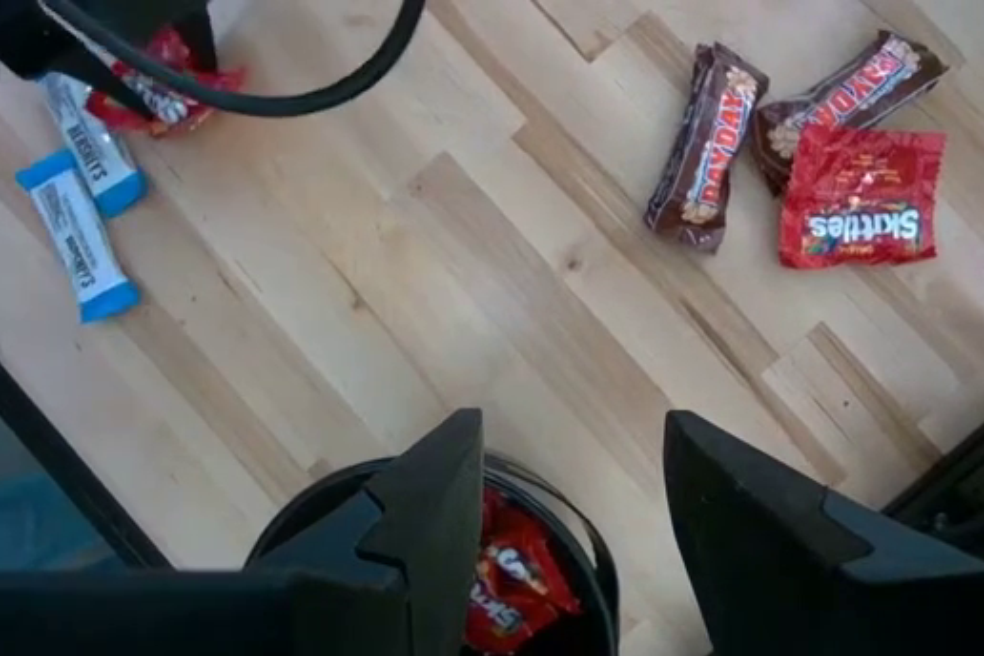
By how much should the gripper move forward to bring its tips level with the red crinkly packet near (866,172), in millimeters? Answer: 224 millimeters.
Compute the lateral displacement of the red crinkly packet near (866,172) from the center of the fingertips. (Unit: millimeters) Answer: Right by 158 millimeters.
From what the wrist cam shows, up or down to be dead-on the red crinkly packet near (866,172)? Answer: Up.
